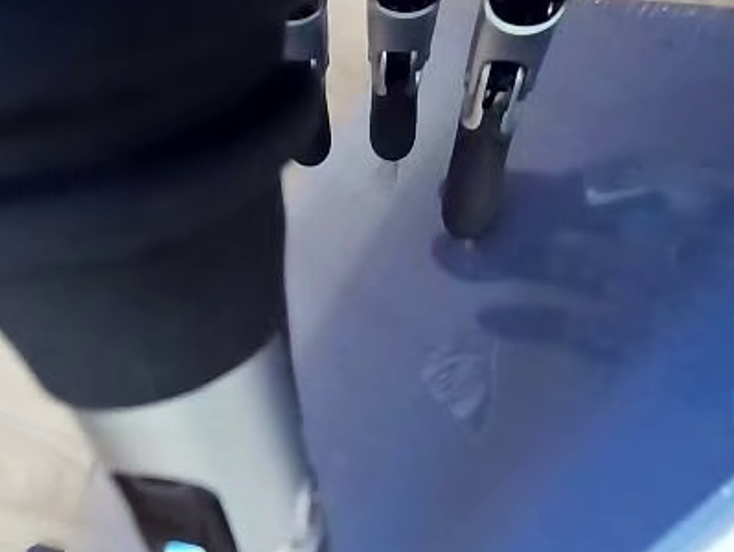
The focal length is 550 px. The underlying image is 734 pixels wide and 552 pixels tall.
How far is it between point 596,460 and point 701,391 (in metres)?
0.02

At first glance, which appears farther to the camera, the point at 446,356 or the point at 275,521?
the point at 446,356

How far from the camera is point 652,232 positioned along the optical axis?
4.01 inches

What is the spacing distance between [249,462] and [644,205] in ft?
0.27

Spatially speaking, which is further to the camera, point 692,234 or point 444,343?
point 444,343

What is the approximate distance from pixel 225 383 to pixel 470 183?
0.09 m

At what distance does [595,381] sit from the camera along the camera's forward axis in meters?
0.09

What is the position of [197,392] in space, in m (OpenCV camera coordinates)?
(-0.020, 0.014, 0.065)

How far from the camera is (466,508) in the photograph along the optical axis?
0.324 feet

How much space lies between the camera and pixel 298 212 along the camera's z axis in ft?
0.76

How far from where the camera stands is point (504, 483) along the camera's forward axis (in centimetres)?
9.6

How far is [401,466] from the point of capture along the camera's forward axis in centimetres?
11.4

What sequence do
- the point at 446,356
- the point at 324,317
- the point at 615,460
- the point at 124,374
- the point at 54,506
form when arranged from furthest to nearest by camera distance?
the point at 54,506, the point at 324,317, the point at 446,356, the point at 615,460, the point at 124,374

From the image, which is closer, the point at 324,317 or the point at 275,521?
the point at 275,521

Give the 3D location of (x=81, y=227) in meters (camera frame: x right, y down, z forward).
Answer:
(-0.025, -0.004, 0.048)

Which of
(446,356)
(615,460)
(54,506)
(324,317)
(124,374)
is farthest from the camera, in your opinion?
(54,506)

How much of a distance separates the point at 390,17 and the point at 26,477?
334 mm

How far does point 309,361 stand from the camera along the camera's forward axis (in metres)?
0.16

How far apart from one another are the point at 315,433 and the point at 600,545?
7.4cm

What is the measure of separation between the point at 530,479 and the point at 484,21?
0.10 m

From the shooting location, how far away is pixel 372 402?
13.3 cm

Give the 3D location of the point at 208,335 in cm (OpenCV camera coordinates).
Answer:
(-1.8, 0.7, 6.2)

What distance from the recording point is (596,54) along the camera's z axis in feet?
0.46
